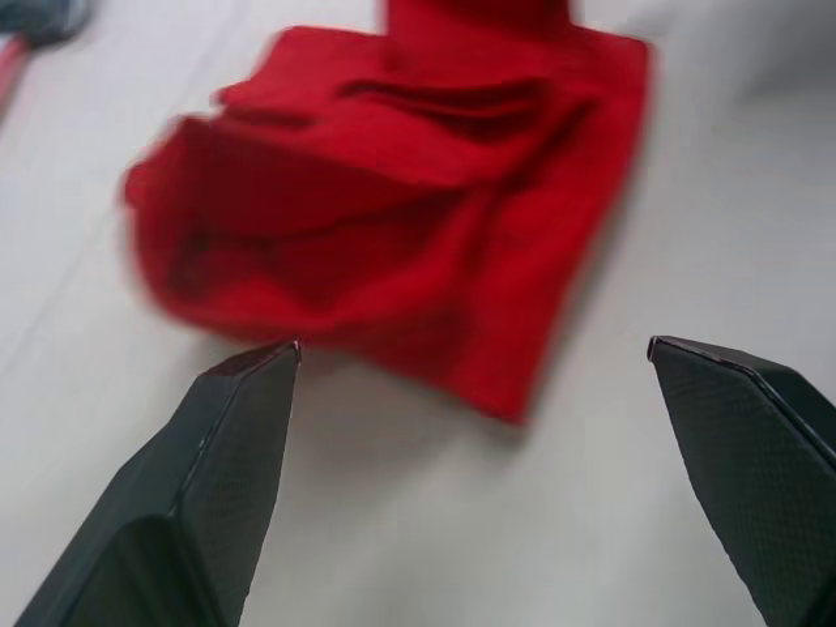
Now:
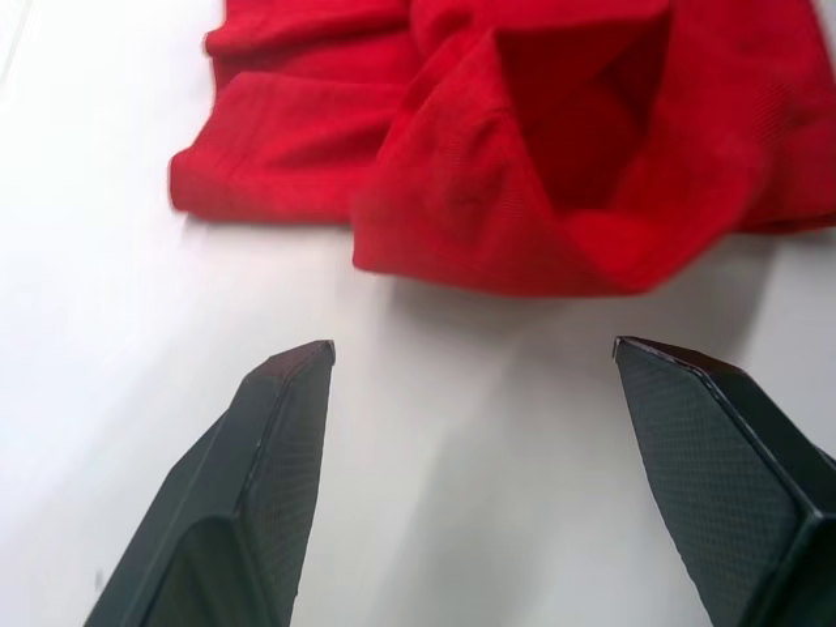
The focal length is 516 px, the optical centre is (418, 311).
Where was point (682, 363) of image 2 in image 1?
on the gripper
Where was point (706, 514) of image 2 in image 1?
on the gripper
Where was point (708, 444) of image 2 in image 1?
on the gripper
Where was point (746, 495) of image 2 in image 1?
on the gripper
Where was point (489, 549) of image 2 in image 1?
out of view
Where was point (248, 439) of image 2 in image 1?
on the gripper
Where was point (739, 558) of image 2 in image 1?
on the gripper
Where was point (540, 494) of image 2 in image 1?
out of view
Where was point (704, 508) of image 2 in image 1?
on the gripper
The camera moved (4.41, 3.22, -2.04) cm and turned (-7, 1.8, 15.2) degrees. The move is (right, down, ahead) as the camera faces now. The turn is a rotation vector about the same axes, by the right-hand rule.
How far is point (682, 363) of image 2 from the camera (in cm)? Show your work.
Match in image 1: it moves with the camera, so can't triangulate
Estimated depth ≈ 7.7 cm
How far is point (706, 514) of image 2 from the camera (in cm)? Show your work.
Match in image 1: it moves with the camera, so can't triangulate
Estimated depth ≈ 7.1 cm
